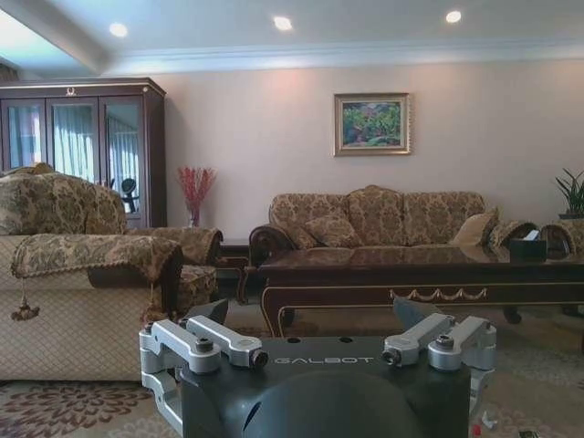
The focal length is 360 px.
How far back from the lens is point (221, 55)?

381.3 cm

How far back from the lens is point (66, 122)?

351.1 cm

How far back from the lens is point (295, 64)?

381.0 cm

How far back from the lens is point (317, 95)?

380.9 cm

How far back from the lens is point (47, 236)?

150.2 cm

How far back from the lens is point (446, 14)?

323.6 cm

